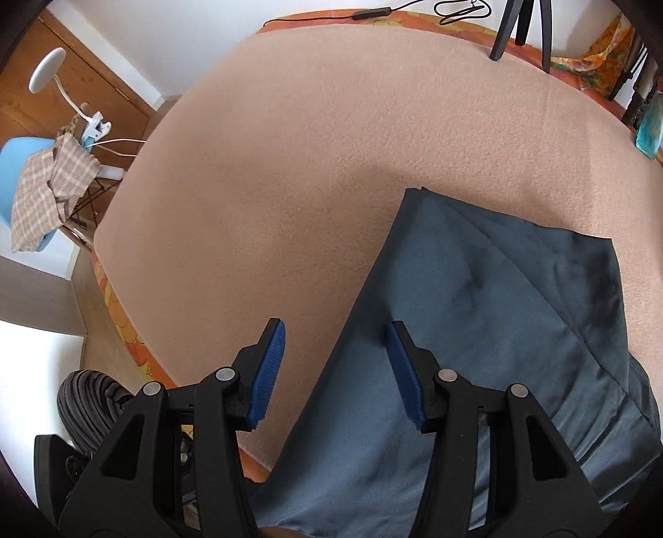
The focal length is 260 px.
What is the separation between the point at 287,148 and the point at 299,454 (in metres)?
0.235

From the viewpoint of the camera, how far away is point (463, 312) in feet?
0.435

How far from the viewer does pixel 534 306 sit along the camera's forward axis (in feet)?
0.397

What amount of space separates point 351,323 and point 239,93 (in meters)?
0.331

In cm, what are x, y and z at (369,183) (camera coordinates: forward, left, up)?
(18.6, -2.7, 5.9)

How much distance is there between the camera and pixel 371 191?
7.25 inches

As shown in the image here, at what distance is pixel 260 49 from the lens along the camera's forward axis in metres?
0.311

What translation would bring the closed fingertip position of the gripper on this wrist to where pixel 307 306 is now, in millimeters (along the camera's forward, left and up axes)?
(44, 19, 6)

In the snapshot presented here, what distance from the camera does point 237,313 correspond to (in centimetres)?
18.6

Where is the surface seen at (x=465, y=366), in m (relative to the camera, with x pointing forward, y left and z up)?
(0.126, -0.077, -0.061)

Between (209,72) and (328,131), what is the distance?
360 millimetres

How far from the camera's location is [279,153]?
0.717ft

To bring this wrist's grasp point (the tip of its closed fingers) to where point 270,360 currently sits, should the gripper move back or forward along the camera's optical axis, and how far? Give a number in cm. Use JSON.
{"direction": "back", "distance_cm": 3.6}

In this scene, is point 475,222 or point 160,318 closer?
point 475,222

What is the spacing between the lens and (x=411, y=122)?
192mm

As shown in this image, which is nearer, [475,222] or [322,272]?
[475,222]

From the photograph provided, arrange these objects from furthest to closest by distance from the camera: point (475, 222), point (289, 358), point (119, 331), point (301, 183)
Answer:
point (119, 331), point (301, 183), point (289, 358), point (475, 222)

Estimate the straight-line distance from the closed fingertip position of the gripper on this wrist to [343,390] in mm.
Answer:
30

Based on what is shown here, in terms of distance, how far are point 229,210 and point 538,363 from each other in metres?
0.268

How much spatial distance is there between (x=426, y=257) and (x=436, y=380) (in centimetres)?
7.8

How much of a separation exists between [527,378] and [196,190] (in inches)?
12.99

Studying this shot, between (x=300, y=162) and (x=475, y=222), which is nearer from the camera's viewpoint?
(x=475, y=222)

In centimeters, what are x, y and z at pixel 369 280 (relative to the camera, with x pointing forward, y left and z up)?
(13.7, -1.9, -1.0)

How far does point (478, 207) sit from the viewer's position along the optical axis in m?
0.147

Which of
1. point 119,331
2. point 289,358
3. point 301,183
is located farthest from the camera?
point 119,331

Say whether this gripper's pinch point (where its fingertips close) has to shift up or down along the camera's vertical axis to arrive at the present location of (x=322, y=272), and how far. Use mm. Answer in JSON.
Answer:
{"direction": "up", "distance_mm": 29}

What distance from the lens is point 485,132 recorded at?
17.3 centimetres
